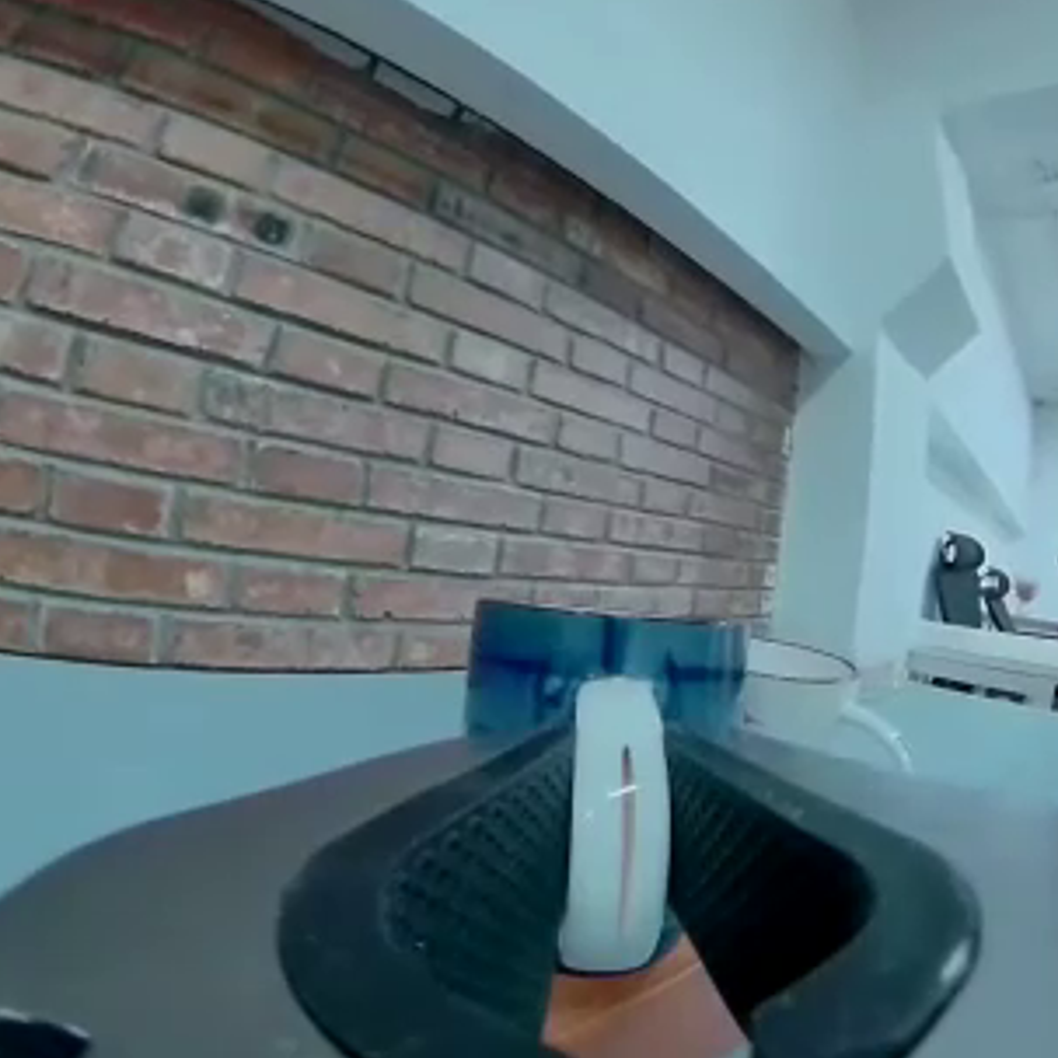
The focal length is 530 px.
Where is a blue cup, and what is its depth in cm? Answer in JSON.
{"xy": [529, 654], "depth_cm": 11.8}
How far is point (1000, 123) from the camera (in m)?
1.035
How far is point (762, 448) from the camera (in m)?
1.054
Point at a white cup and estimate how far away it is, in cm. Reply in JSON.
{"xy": [619, 780], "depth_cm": 9.6}
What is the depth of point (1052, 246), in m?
2.409
